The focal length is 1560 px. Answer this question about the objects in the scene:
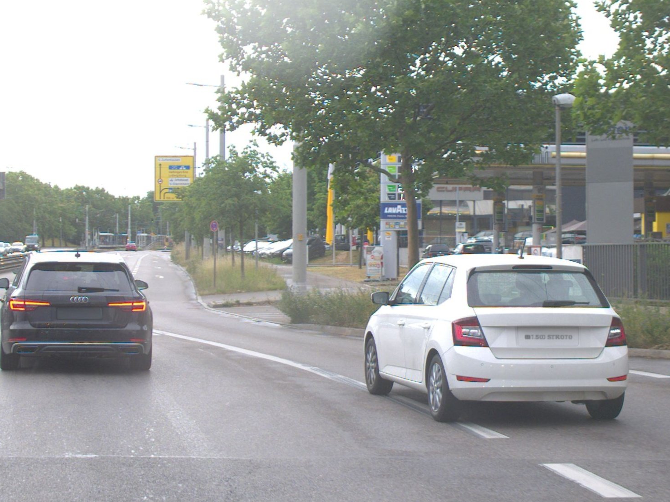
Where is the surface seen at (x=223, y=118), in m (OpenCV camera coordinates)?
(-2.37, -2.81, 32.98)

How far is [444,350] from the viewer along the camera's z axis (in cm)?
1338

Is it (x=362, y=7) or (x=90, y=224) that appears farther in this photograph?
(x=362, y=7)

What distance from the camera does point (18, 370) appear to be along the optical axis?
678 inches

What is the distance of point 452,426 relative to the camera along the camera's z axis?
13.4m

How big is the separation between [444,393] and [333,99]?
69.2ft

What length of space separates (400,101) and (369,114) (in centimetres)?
259

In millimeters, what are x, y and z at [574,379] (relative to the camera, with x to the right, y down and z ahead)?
(1916, 1021, 12463)

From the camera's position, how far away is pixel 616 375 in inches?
495

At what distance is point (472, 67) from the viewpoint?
30.2 m

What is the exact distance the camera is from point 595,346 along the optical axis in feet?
41.2

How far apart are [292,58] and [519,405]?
20826mm

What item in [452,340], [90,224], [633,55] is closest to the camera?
[452,340]

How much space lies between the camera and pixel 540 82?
30.9 metres

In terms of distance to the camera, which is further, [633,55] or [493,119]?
[493,119]

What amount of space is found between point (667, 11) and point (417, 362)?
838 centimetres

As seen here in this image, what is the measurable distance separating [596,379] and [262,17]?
64.9ft

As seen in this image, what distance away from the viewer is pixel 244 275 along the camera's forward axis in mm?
65262

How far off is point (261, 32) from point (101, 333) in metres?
15.5

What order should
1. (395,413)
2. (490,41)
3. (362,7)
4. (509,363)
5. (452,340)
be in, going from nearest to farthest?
(509,363) → (452,340) → (395,413) → (490,41) → (362,7)

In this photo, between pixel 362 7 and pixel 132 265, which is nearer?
pixel 132 265

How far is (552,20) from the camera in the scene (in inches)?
1133

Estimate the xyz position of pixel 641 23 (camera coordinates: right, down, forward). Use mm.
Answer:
(4330, -3201, 22116)
